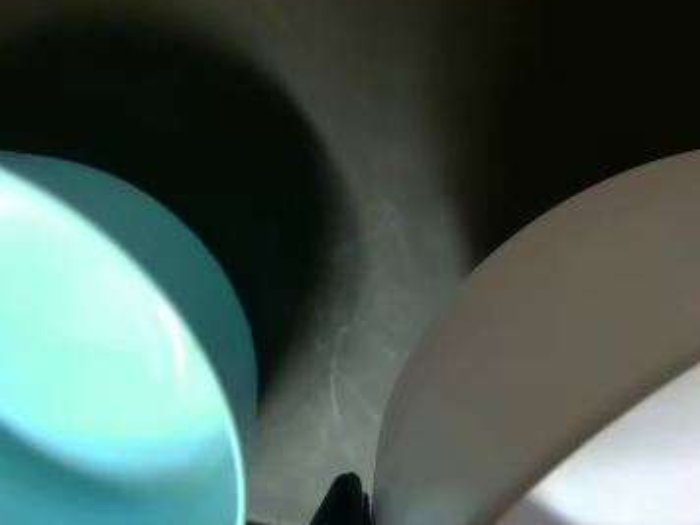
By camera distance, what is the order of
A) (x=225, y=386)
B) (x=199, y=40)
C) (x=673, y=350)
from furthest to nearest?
(x=199, y=40) → (x=225, y=386) → (x=673, y=350)

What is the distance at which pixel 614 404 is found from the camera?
5.5 centimetres

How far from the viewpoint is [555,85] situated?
5.19 inches

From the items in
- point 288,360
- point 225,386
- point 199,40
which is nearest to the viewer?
point 225,386

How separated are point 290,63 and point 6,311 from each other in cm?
9.7

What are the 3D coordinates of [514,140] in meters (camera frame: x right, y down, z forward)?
(0.035, -0.026, 0.136)

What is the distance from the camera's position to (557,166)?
13.6 centimetres

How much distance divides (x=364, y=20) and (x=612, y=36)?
0.050 m

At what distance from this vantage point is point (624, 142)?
0.133 meters

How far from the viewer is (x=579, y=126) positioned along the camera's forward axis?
13.3cm

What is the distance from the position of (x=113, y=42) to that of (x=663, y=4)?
115 millimetres

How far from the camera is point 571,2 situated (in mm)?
127

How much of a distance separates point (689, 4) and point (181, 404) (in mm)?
144

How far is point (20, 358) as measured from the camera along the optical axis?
170mm

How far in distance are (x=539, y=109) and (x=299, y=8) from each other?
0.054 meters

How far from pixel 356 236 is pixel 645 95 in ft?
0.223

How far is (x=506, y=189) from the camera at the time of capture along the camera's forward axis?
5.50 inches

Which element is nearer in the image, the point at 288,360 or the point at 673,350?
the point at 673,350

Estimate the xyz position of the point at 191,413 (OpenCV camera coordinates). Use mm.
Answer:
(-40, 39, 163)

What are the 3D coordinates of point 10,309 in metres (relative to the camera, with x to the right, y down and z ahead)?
(-0.087, 0.012, 0.166)

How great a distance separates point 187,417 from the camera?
0.163 metres

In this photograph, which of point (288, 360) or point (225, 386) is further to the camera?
point (288, 360)

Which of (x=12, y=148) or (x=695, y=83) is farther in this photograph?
(x=12, y=148)
